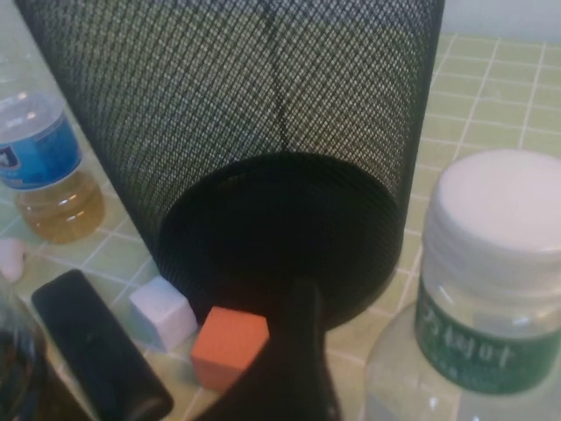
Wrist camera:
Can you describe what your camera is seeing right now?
A black mesh bin stands on a tiled surface, surrounded by bottles, a white block, an orange-red block and a black rectangular object.

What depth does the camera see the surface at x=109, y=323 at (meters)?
0.348m

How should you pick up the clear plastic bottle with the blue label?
Gently and upright, without squeezing it

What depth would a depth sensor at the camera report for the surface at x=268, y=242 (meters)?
0.294m

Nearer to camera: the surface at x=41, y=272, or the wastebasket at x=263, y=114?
The wastebasket at x=263, y=114

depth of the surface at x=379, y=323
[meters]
0.344m

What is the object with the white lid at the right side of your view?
A bottle with a green label

